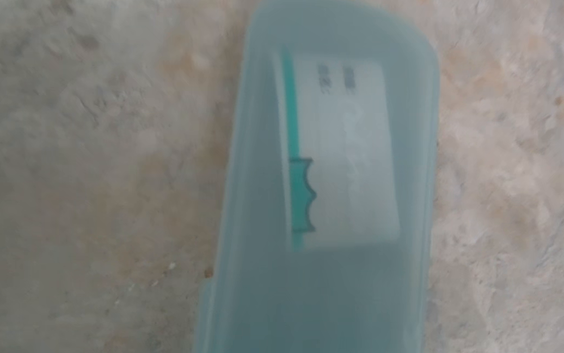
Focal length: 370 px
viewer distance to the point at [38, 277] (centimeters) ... 12.3
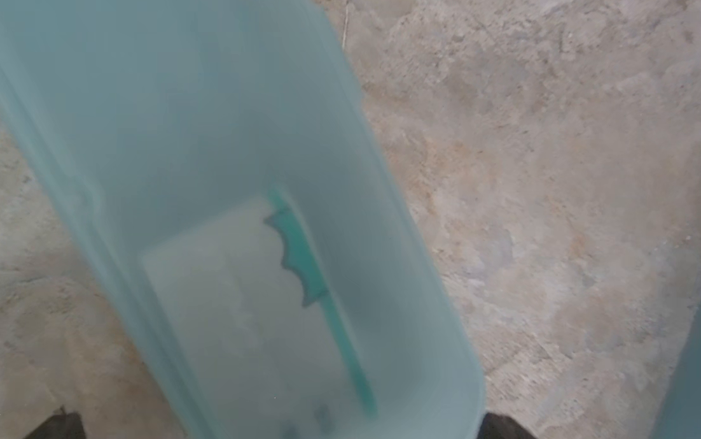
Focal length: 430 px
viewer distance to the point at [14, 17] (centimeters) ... 8.8
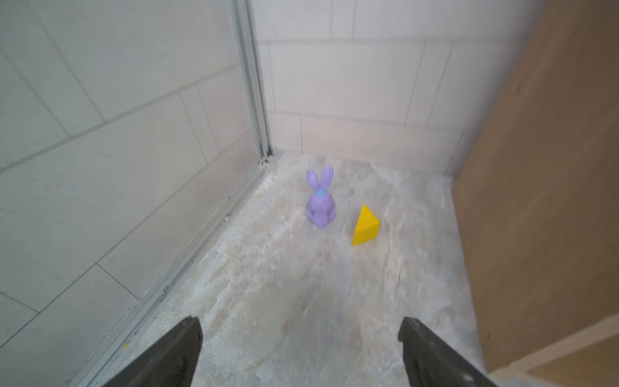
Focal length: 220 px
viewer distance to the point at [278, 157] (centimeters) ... 48.6
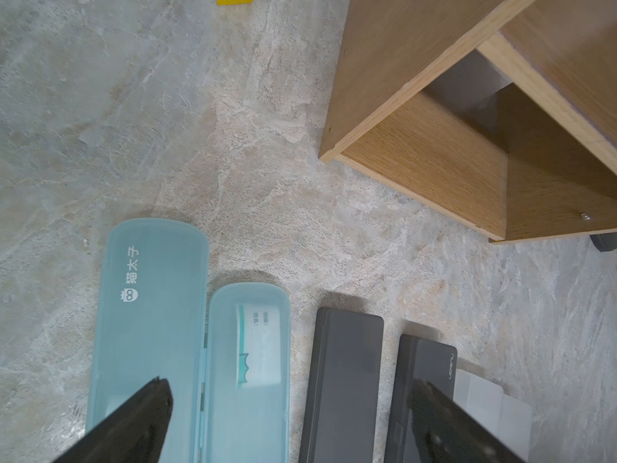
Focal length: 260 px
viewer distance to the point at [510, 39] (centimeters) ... 15.0
